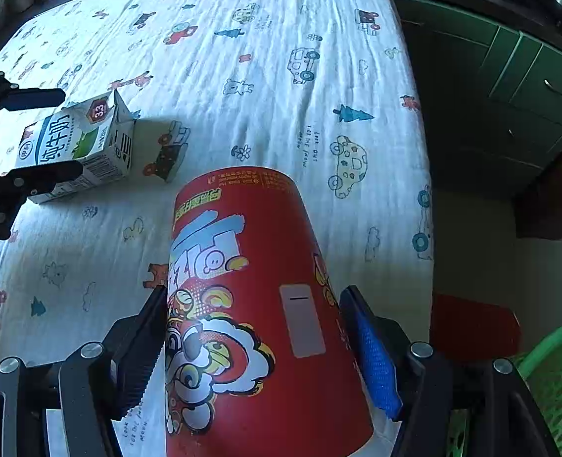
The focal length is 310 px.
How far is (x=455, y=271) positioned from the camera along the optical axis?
0.93 meters

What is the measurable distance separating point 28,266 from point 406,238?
0.29 metres

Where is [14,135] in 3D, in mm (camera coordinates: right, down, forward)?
(-317, -108, 247)

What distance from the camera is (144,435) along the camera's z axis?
0.15 metres

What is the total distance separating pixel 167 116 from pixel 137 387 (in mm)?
217

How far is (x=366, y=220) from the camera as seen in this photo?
0.19 meters

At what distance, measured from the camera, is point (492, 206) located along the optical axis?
99.6 cm

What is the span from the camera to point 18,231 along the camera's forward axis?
7.89 inches

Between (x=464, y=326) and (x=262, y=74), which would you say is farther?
(x=464, y=326)

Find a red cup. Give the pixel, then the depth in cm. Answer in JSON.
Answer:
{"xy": [255, 321], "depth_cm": 8.2}

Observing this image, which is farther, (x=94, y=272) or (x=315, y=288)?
(x=94, y=272)

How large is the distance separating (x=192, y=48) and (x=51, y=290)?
26.2cm

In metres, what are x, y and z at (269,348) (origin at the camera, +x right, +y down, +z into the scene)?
(-0.003, 0.033, 0.079)

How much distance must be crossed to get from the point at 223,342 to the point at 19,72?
21.17 inches

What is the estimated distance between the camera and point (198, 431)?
0.07 meters

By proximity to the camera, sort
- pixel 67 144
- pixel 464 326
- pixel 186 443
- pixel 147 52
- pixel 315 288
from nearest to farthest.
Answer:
pixel 186 443
pixel 315 288
pixel 67 144
pixel 147 52
pixel 464 326

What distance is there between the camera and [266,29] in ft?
0.88

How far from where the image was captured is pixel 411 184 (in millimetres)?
198
